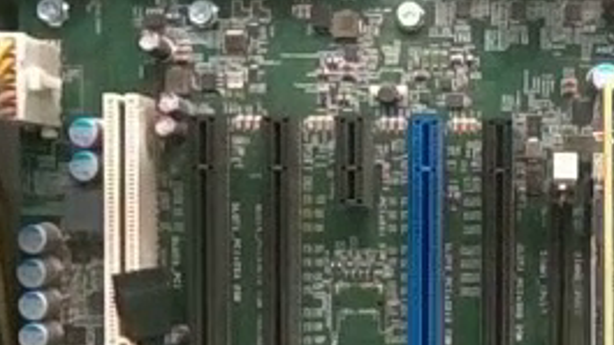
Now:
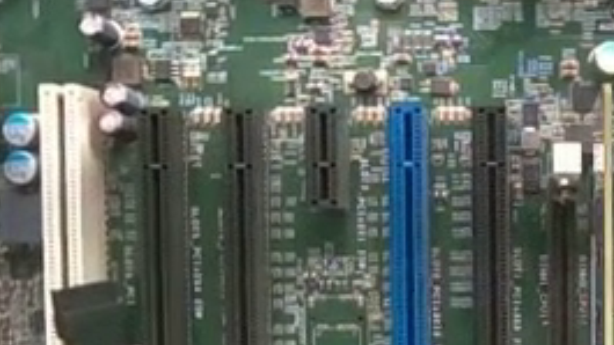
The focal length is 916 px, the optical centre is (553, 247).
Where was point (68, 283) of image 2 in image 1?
[125, 268]
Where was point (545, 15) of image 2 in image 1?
[548, 38]
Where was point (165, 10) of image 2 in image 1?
[213, 28]
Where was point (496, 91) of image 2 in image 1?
[505, 105]
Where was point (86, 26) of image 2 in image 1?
[145, 42]
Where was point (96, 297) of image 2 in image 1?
[150, 281]
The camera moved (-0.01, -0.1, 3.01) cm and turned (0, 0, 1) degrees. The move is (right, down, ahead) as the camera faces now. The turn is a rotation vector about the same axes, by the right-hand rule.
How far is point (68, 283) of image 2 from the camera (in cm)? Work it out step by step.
In image 1: (125, 268)
Lens distortion: small
With the camera's turn undone = (125, 268) rotated by (0, 0, -1) degrees = (125, 275)
Parallax in x = 125 − 68 = 57 px
Pixels from centre = 125 − 553 = -428 px
Depth = (focal length × move right − pixels from centre × move ahead) / parallax = (916 × (-0.01) − (-428) × 3.01) / 57 = (-9.16 − (-1288.28)) / 57 = 1279.12 / 57 = 22.4 cm
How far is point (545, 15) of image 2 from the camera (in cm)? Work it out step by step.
In image 1: (548, 38)
Lens distortion: small
With the camera's turn undone = (548, 38) rotated by (0, 0, -1) degrees = (544, 38)
Parallax in y = 38 − 15 = 23 px
Pixels from centre = 38 − 247 = -209 px
Depth = (focal length × move down − pixels from centre × move ahead) / parallax = (916 × (-0.1) − (-209) × 3.01) / 23 = (-91.6 − (-629.09)) / 23 = 537.49 / 23 = 23.4 cm
